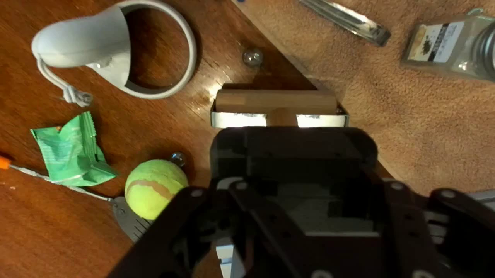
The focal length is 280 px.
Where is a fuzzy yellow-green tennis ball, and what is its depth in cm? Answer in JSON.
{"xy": [157, 178], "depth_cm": 27.7}
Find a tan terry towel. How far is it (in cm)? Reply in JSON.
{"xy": [423, 112], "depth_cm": 30.2}
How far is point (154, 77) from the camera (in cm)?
29.6
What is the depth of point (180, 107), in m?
0.306
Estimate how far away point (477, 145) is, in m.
0.313
